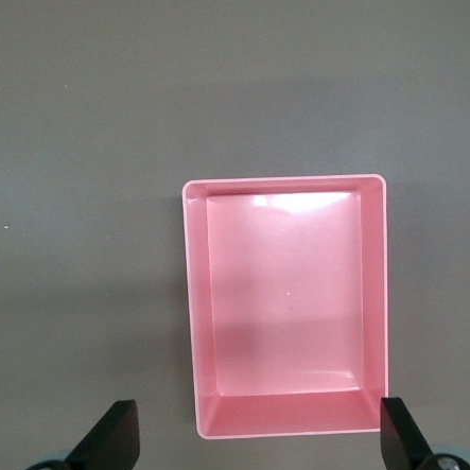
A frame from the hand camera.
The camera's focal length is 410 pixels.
* **vertical aim offset for the pink bin at (285,251), gripper frame:** up: 0.6 inches
* **fingertip plane to the pink bin at (285,251):** 16.9 inches
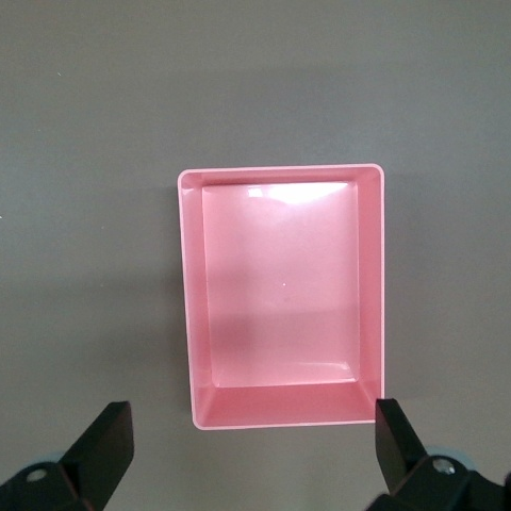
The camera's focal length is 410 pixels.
* **vertical aim offset for the pink bin at (282,242), gripper frame:** up: 1.3 inches
* **fingertip plane to the pink bin at (282,242):** 16.8 inches
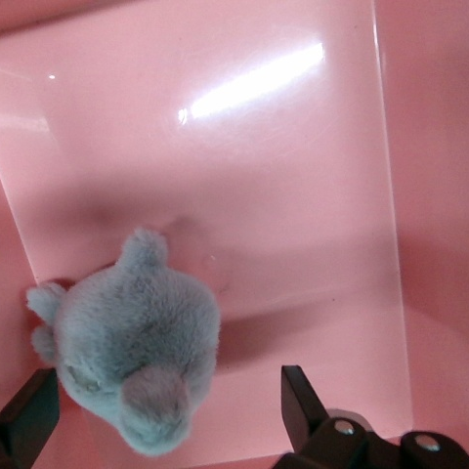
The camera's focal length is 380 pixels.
* **vertical aim offset for the pale plush toy at (128,337), gripper frame:** up: 0.5 inches
* **fingertip plane to the pink bin at (311,146):** 2.1 inches
